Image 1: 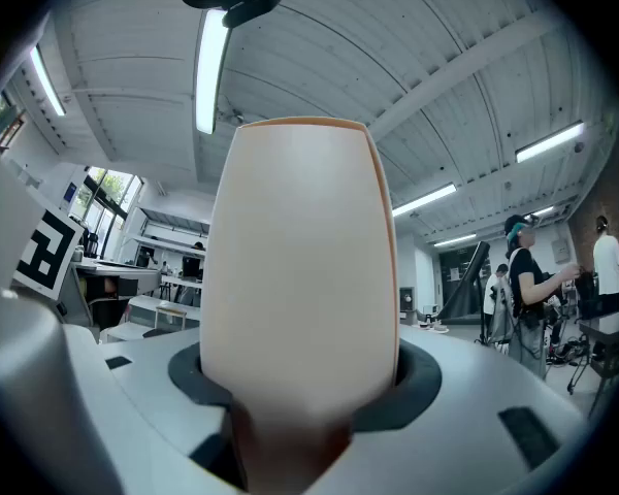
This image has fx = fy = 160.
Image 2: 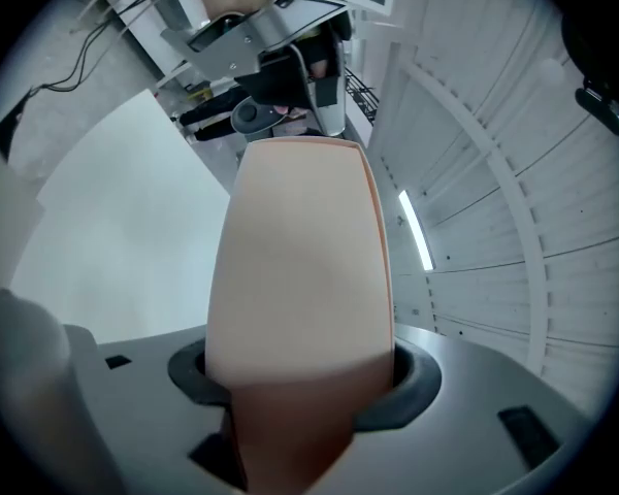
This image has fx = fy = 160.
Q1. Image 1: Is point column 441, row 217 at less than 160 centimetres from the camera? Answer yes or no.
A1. no

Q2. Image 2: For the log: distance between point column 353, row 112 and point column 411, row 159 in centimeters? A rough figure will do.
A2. Around 236 centimetres, point to point.

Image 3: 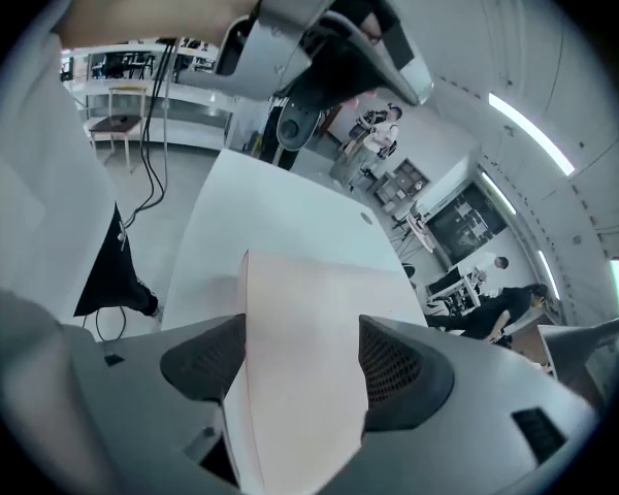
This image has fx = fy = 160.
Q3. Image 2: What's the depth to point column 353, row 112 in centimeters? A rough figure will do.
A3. 321 centimetres or so.

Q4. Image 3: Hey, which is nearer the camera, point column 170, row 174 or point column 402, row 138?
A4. Closer: point column 170, row 174

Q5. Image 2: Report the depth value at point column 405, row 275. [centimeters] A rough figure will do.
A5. Roughly 328 centimetres.

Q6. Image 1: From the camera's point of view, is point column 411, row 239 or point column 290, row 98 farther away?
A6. That's point column 411, row 239.

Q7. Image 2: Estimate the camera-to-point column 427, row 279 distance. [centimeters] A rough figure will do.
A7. About 247 centimetres from the camera.

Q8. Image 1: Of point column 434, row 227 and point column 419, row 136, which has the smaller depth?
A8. Point column 419, row 136, it seems.

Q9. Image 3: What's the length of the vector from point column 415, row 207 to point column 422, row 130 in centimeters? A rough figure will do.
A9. About 200 centimetres, straight-line.

